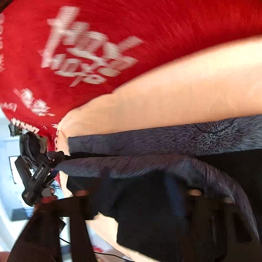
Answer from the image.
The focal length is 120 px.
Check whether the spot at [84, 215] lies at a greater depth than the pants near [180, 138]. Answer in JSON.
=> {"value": false}
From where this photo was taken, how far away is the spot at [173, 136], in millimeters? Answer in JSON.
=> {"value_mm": 128}
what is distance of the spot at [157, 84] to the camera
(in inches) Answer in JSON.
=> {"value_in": 5.9}
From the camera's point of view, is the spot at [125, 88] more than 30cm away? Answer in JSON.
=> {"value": false}
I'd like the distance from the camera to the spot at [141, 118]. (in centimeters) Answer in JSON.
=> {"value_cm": 17.3}
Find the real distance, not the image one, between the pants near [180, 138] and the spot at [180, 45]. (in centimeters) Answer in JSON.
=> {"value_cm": 11.6}
